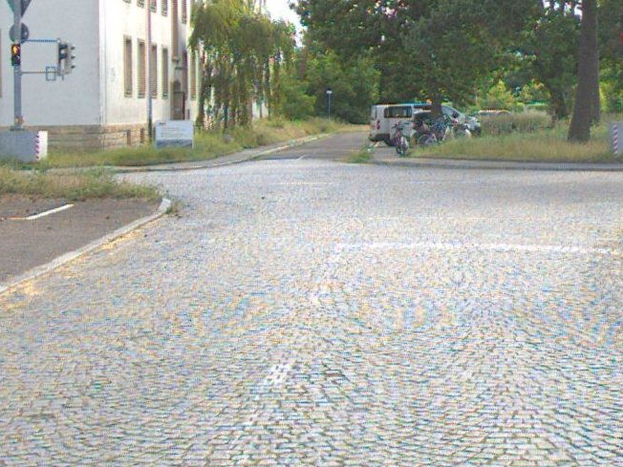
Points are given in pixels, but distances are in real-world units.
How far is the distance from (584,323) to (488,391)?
9.19 ft

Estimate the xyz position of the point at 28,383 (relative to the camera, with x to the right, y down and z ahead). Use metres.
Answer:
(-1.64, 0.83, 9.27)

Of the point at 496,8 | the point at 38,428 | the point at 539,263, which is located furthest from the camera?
the point at 496,8

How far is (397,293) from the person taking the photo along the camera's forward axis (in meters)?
13.0

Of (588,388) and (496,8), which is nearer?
(588,388)

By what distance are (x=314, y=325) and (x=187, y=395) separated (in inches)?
105

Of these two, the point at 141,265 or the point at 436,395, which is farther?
the point at 141,265

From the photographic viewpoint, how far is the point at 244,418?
7872 mm

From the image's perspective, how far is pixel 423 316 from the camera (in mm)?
11612

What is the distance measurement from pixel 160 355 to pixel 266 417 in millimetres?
2175

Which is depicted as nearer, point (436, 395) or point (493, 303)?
point (436, 395)

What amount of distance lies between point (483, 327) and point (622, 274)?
4.20 m

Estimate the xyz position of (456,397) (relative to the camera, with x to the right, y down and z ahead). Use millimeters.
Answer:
(781, 844, 8366)

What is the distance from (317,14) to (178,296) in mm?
50153

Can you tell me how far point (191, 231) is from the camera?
21.0 metres

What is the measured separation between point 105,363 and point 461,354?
2.22 meters

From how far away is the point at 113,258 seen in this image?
17592 millimetres

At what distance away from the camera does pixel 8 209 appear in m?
24.2

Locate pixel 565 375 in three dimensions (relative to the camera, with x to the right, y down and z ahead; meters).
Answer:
(1.48, 0.79, 8.98)

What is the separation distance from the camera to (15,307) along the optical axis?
1347 cm

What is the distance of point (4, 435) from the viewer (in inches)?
304

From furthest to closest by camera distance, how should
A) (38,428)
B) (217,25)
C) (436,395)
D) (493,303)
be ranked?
1. (217,25)
2. (493,303)
3. (436,395)
4. (38,428)

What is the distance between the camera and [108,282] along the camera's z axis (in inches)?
580
